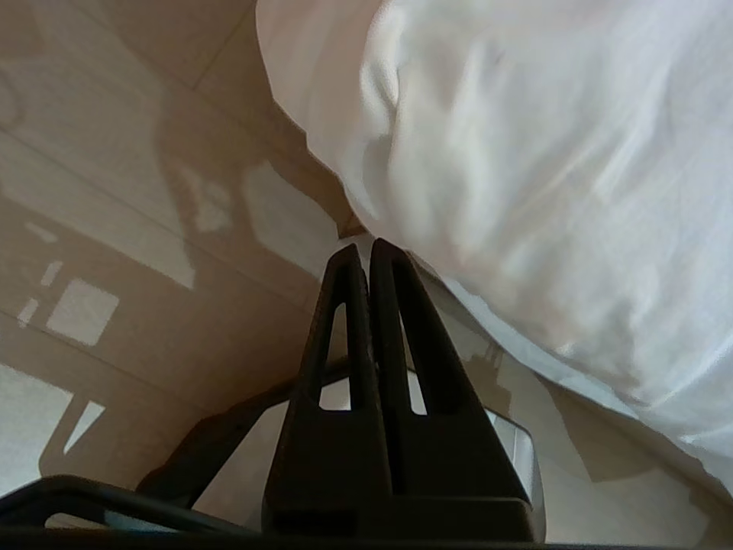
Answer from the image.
- Which is the more distant of point (x=592, y=418) and the floor at (x=24, y=228)?
= point (x=592, y=418)
- What's the depth to point (x=141, y=477), in m? Just the number.
= 0.666
- Distance from camera: which is greater, point (x=222, y=72) or point (x=705, y=266)?
= point (x=222, y=72)
- what is distance of point (x=202, y=376) to the camera
Measure in m. Just the number.
= 0.711
